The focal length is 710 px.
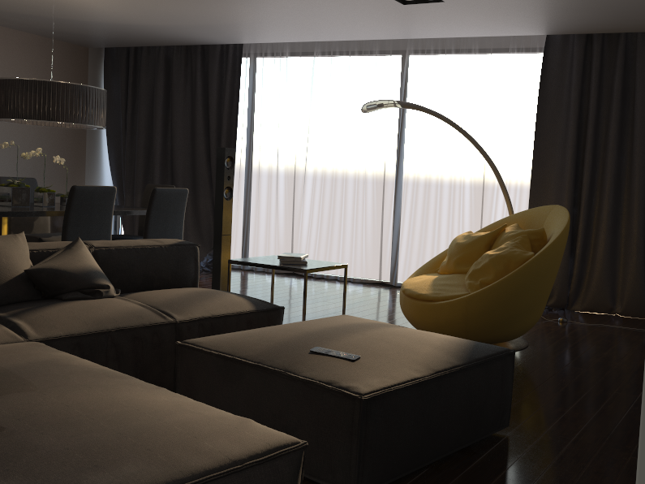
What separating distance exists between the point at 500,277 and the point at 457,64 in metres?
3.34

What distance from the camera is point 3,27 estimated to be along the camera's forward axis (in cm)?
790

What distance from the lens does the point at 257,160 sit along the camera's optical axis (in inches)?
329

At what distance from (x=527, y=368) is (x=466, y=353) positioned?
5.04ft

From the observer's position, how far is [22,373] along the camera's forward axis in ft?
7.88

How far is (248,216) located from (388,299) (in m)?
2.34

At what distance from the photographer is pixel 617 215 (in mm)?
6148

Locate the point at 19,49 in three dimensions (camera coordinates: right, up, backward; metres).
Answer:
(-3.21, 2.07, -8.08)

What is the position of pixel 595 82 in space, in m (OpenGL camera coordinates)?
(2.41, 1.42, -6.07)

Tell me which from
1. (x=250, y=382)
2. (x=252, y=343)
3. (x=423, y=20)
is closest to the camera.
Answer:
(x=250, y=382)

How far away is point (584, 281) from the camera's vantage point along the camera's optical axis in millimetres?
6375

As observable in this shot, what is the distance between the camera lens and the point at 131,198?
889 cm

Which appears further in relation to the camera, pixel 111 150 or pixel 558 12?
pixel 111 150

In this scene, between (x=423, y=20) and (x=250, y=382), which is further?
(x=423, y=20)

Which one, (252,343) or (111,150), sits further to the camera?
(111,150)

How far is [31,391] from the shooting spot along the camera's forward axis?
7.25 ft

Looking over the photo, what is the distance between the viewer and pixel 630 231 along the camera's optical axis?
6047 millimetres

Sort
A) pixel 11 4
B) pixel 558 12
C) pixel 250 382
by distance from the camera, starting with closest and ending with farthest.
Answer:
pixel 250 382 < pixel 558 12 < pixel 11 4

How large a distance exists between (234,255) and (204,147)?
1292mm

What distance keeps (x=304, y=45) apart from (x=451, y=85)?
179cm

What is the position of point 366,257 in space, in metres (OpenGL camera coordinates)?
(0.47, -0.17, -7.67)

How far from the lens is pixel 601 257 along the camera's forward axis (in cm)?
619

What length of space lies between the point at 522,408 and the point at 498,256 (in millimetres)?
1272
